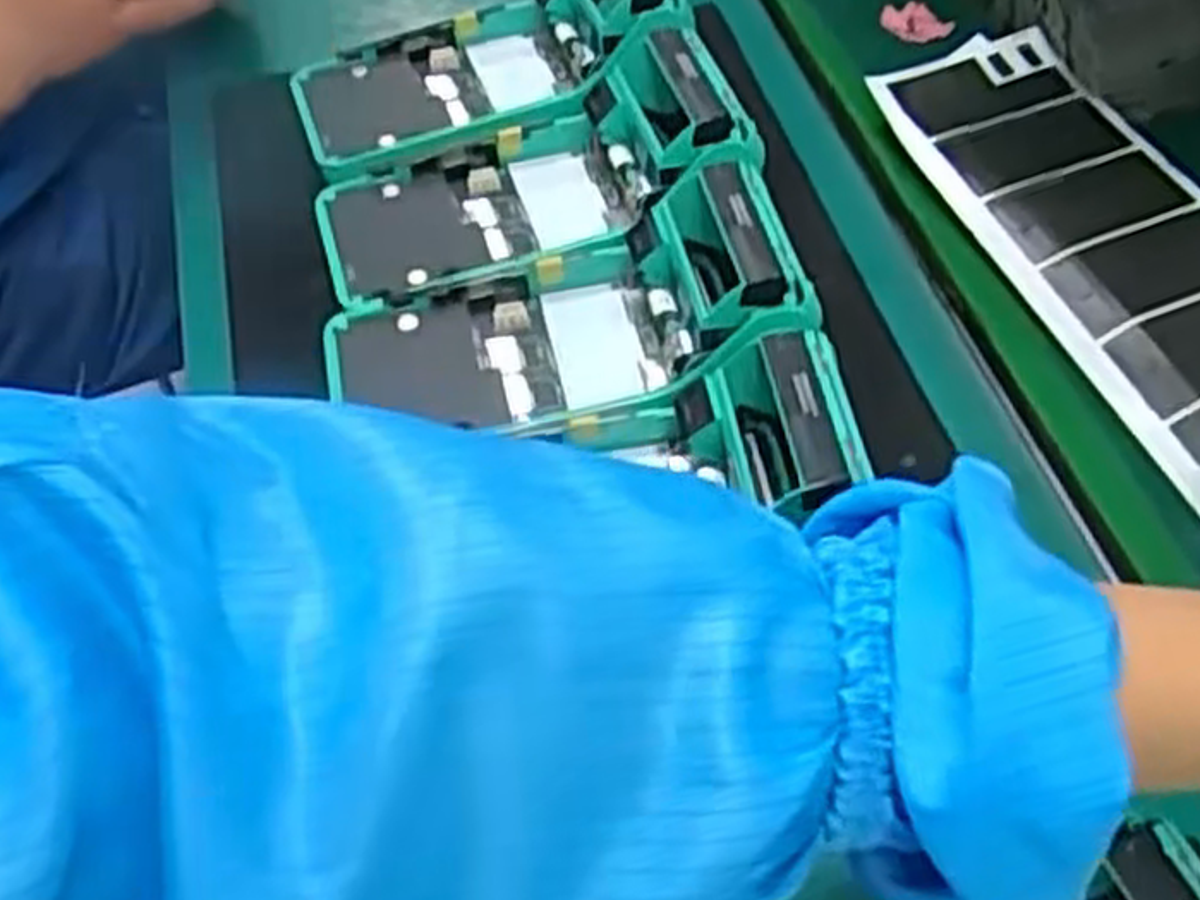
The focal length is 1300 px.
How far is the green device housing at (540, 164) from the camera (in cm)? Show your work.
Endpoints: (333, 290), (728, 89)
Real size ≈ 18.2 cm
Size in the image = sqrt((728 - 333)^2 + (290 - 89)^2) = 443 px
Distance = focal length * real size / size in the image = 1300 * 18.2 / 443 = 53.4 cm
